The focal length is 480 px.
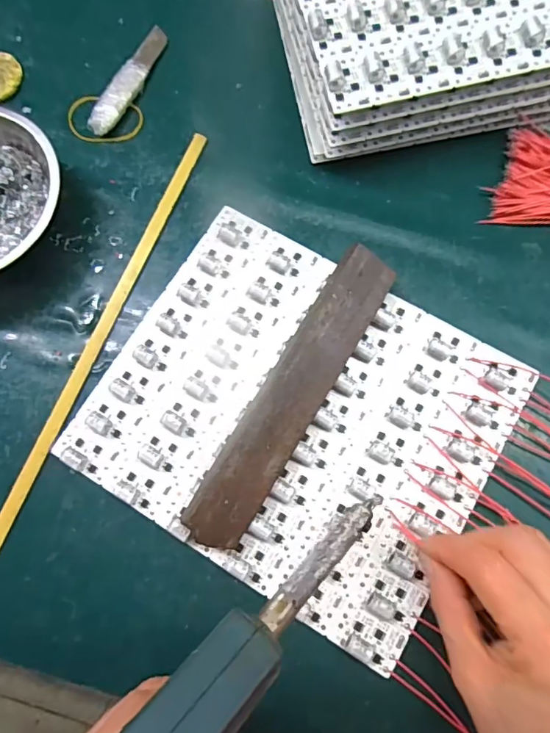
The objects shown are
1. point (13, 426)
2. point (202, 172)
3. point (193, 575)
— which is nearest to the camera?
point (193, 575)

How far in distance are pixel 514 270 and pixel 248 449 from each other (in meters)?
0.22

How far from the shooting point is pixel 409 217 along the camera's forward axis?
34.0 centimetres

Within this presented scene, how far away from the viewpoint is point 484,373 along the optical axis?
30.9 centimetres

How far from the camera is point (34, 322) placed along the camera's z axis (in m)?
0.33

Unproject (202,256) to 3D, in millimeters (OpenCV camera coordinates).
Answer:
(-49, -75, 330)

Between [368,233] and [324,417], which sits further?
[368,233]

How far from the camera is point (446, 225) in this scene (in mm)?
337

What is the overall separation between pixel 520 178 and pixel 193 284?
23.8 centimetres

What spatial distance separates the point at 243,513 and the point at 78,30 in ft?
1.31

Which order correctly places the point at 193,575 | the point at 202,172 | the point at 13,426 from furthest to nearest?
the point at 202,172, the point at 13,426, the point at 193,575

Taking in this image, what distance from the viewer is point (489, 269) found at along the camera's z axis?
1.078 ft

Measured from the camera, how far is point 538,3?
0.31 meters

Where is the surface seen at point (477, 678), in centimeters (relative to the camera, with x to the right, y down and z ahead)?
(9.4, 14.5, 22.4)

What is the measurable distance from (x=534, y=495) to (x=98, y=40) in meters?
0.46

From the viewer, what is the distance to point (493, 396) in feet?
1.00

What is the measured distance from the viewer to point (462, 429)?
0.30 metres

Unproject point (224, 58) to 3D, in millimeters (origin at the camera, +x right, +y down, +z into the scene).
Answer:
(-39, -241, 376)

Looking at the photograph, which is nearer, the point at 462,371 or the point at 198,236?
the point at 462,371

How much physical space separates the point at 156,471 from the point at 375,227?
0.22 m

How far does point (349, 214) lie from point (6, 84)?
285 mm

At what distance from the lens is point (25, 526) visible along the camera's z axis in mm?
296

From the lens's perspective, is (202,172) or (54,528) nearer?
(54,528)
